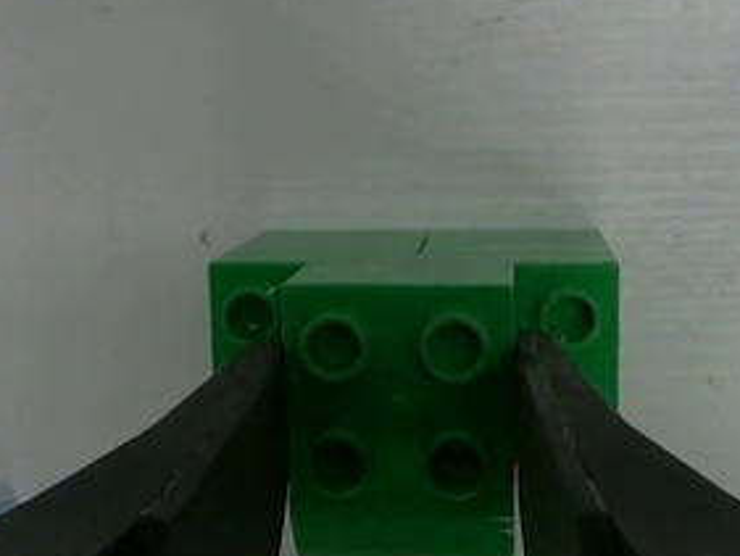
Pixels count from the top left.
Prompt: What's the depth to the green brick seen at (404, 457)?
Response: 143 millimetres

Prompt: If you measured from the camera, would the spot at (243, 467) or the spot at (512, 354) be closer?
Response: the spot at (243, 467)

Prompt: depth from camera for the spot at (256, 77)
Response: 195 millimetres

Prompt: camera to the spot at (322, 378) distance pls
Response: 140 millimetres

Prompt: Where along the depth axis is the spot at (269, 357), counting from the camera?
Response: 134 millimetres

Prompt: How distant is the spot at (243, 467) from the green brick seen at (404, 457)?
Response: 37 millimetres

